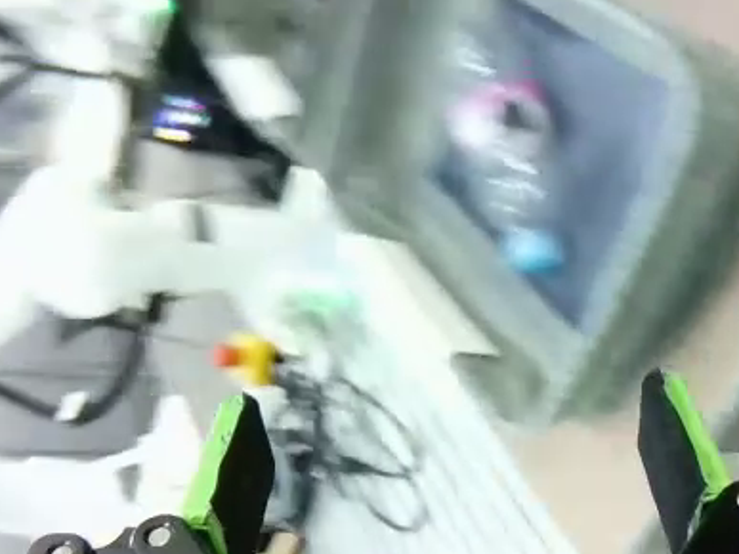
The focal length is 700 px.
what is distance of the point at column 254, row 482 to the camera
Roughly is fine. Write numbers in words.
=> Fourteen centimetres.
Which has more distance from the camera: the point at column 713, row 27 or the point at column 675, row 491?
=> The point at column 713, row 27.
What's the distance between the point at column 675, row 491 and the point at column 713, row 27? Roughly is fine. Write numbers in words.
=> Thirty-five centimetres.
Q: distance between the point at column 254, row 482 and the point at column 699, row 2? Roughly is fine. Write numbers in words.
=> Thirty-nine centimetres.
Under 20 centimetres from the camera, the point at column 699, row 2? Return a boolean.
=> False
